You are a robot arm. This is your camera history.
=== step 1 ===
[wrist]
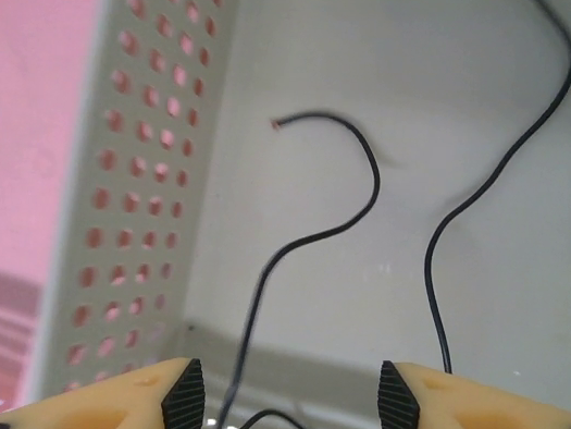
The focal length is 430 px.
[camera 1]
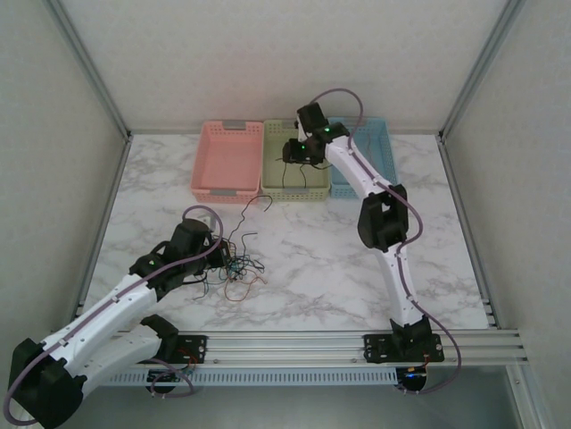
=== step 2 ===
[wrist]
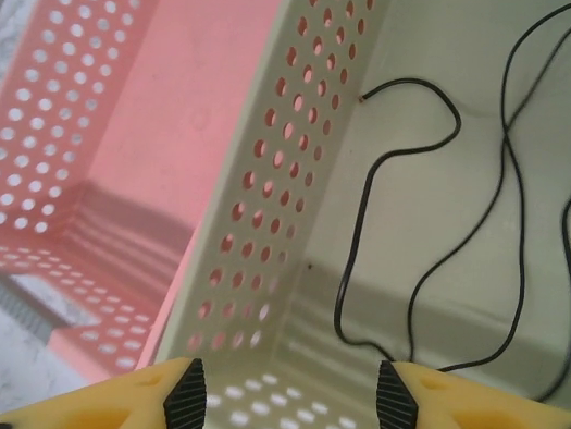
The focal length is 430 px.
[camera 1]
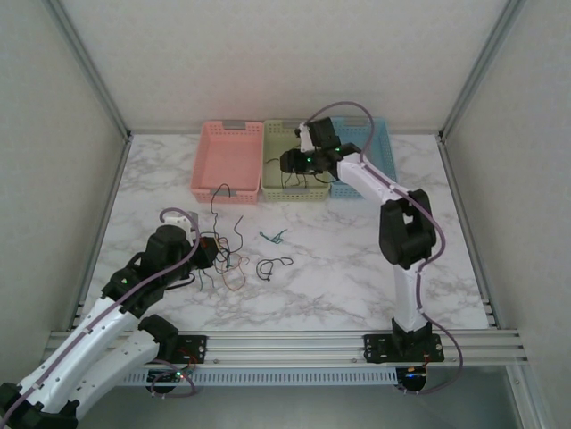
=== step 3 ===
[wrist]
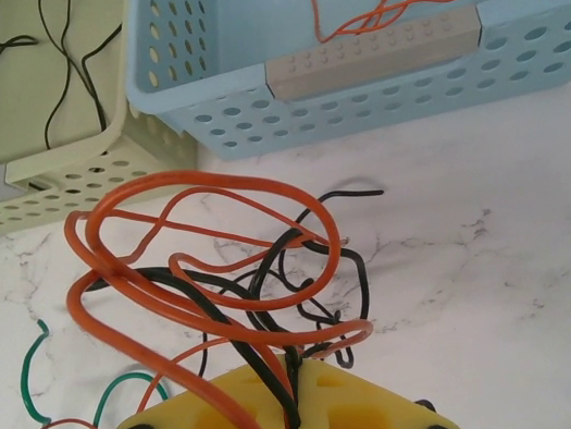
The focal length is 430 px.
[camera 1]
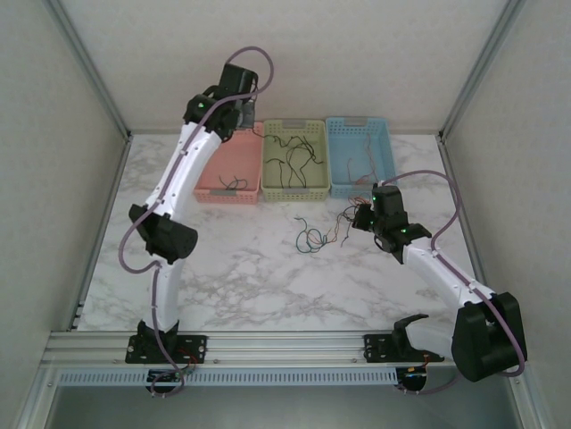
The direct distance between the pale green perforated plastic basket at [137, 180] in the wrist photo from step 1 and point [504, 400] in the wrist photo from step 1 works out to 15 cm.
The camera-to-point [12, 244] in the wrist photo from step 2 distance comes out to 31 cm.
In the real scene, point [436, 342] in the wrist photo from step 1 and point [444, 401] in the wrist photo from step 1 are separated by 12 cm, point to point.
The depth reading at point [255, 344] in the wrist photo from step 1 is 21 cm.
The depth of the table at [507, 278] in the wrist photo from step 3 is 20 cm.
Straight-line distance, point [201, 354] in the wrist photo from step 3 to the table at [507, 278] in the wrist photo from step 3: 16 cm.
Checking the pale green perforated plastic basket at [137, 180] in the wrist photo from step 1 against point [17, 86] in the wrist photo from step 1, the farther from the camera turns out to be point [17, 86] in the wrist photo from step 1.
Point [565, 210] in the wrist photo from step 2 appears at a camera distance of 19 cm.
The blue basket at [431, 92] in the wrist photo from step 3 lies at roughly 20 cm from the camera.
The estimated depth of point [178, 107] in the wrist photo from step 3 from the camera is 18 cm.
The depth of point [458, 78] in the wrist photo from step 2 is 22 cm.
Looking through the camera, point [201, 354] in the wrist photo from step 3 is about 23 cm away.
